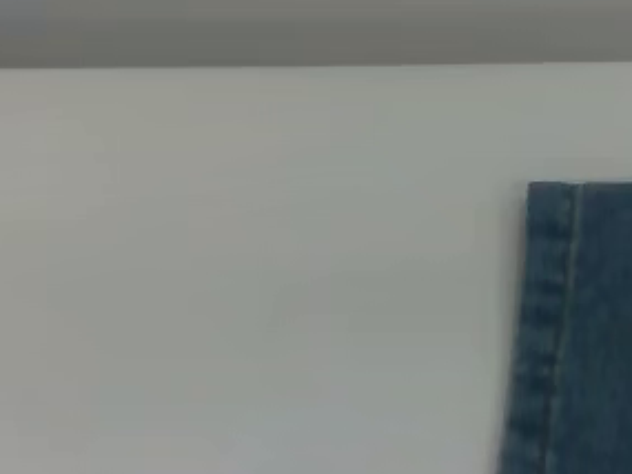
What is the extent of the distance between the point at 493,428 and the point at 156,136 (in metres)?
0.167

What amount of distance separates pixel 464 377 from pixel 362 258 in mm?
59

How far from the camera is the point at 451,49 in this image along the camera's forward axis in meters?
0.586

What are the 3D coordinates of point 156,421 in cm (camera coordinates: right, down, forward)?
(-5.3, 6.1, 45.6)

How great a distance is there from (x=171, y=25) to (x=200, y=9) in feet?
0.050

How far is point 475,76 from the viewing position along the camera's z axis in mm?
523

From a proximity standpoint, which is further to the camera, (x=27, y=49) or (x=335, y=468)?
(x=27, y=49)

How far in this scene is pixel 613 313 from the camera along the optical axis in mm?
462

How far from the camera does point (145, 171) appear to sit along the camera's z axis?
50.7cm

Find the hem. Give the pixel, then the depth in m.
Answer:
(542,439), 0.441 m

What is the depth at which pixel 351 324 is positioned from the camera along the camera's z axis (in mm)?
470

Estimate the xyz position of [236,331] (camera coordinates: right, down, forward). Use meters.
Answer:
(-0.027, 0.032, 0.472)

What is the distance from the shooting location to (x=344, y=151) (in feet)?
1.665

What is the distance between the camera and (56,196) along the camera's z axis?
50.3cm

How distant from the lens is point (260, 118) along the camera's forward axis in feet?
1.695

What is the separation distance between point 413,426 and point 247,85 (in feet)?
0.500
